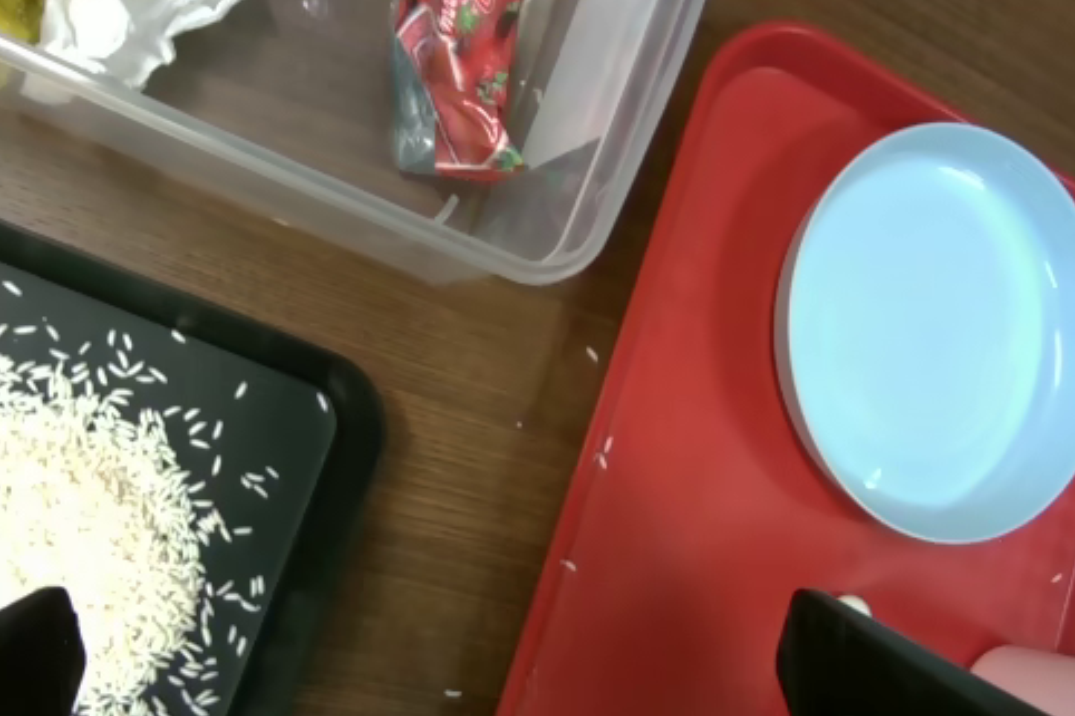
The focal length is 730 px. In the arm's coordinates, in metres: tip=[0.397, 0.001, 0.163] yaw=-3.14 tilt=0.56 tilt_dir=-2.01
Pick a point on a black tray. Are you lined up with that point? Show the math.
Black tray: at (328, 436)
Spot straight below the gripper: (310, 482)
Error right in the image ≈ 0.007 m
Error up in the image ≈ 0.016 m
Image right, in the arm's axes = (cos(yaw), sin(yaw)) = (cos(-3.14), sin(-3.14)) = (-1.000, -0.002)
Image up, in the arm's axes = (-sin(yaw), cos(yaw)) = (0.002, -1.000)
Move = error right · image right + error up · image up = 0.007 · (-1.000, -0.002) + 0.016 · (0.002, -1.000) = (-0.007, -0.016) m
New position = tip + move = (0.397, 0.001) + (-0.007, -0.016) = (0.390, -0.015) m
Distance to move = √((-0.007)² + (-0.016)²) = 0.017 m
Lined up (within 0.02 m)? 0.017 < 0.02, so yes
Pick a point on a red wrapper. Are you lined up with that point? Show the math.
Red wrapper: at (458, 1)
Spot straight below the gripper: (310, 482)
Error right in the image ≈ 0.044 m
Error up in the image ≈ 0.167 m
Image right, in the arm's axes = (cos(yaw), sin(yaw)) = (cos(-3.14), sin(-3.14)) = (-1.000, -0.002)
Image up, in the arm's axes = (-sin(yaw), cos(yaw)) = (0.002, -1.000)
Move = error right · image right + error up · image up = 0.044 · (-1.000, -0.002) + 0.167 · (0.002, -1.000) = (-0.044, -0.167) m
New position = tip + move = (0.397, 0.001) + (-0.044, -0.167) = (0.353, -0.166) m
Distance to move = √((-0.044)² + (-0.167)²) = 0.173 m
Lined up (within 0.02 m)? 0.173 ≥ 0.02, so no
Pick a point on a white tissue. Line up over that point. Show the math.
White tissue: at (119, 10)
Spot straight below the gripper: (310, 482)
Error right in the image ≈ -0.062 m
Error up in the image ≈ 0.144 m
Image right, in the arm's axes = (cos(yaw), sin(yaw)) = (cos(-3.14), sin(-3.14)) = (-1.000, -0.002)
Image up, in the arm's axes = (-sin(yaw), cos(yaw)) = (0.002, -1.000)
Move = error right · image right + error up · image up = -0.062 · (-1.000, -0.002) + 0.144 · (0.002, -1.000) = (0.062, -0.144) m
New position = tip + move = (0.397, 0.001) + (0.062, -0.144) = (0.459, -0.143) m
Distance to move = √(0.062² + (-0.144)²) = 0.157 m
Already lined up (within 0.02 m)? 0.157 ≥ 0.02, so no
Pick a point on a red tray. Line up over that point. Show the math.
Red tray: at (710, 525)
Spot straight below the gripper: (310, 482)
Error right in the image ≈ 0.167 m
Error up in the image ≈ -0.022 m
Image right, in the arm's axes = (cos(yaw), sin(yaw)) = (cos(-3.14), sin(-3.14)) = (-1.000, -0.002)
Image up, in the arm's axes = (-sin(yaw), cos(yaw)) = (0.002, -1.000)
Move = error right · image right + error up · image up = 0.167 · (-1.000, -0.002) + (-0.022) · (0.002, -1.000) = (-0.167, 0.022) m
New position = tip + move = (0.397, 0.001) + (-0.167, 0.022) = (0.230, 0.023) m
Distance to move = √((-0.167)² + 0.022²) = 0.168 m
Already lined up (within 0.02 m)? 0.168 ≥ 0.02, so no
